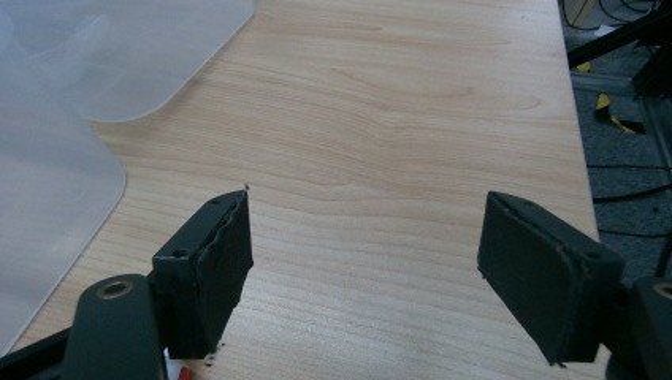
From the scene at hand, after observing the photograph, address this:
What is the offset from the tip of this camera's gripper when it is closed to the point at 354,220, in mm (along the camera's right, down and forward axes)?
(1, 10, 66)

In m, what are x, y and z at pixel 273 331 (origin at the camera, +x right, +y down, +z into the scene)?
(-0.027, 0.062, 0.149)

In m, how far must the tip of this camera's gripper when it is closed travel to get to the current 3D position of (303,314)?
0.07

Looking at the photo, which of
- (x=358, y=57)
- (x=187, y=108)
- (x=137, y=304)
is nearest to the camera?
(x=137, y=304)

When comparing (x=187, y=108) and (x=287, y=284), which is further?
(x=187, y=108)

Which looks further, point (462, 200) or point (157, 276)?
point (462, 200)

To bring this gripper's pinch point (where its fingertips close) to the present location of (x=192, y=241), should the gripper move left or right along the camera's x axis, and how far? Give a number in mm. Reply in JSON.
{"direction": "left", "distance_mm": 38}

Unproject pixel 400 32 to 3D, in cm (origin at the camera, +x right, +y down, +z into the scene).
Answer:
(5.1, -12.4, 27.0)

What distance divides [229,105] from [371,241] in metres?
0.14

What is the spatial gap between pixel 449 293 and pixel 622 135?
3.950 ft

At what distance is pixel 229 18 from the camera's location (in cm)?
29.2

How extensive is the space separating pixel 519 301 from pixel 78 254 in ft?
0.65

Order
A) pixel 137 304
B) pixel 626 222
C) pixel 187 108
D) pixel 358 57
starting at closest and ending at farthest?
pixel 137 304 → pixel 187 108 → pixel 358 57 → pixel 626 222

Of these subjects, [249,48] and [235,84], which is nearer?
[235,84]

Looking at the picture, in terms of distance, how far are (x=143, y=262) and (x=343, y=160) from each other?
0.383 ft

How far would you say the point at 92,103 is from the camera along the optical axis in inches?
9.32

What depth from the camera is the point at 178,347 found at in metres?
0.07

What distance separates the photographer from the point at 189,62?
0.850 feet

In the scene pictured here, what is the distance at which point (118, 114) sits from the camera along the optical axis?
228mm

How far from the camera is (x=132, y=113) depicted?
0.23 meters

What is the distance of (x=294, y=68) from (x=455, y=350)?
20.5cm

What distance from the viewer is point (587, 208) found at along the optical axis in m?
0.18

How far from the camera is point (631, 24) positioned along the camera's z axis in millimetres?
971

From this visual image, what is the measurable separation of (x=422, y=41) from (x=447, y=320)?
0.674 ft

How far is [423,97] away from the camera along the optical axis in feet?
0.75

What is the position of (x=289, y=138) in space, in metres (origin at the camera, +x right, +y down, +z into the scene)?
(-0.028, -0.031, 0.212)

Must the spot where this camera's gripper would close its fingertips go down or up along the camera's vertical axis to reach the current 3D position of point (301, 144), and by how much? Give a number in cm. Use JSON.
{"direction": "up", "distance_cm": 3.4}
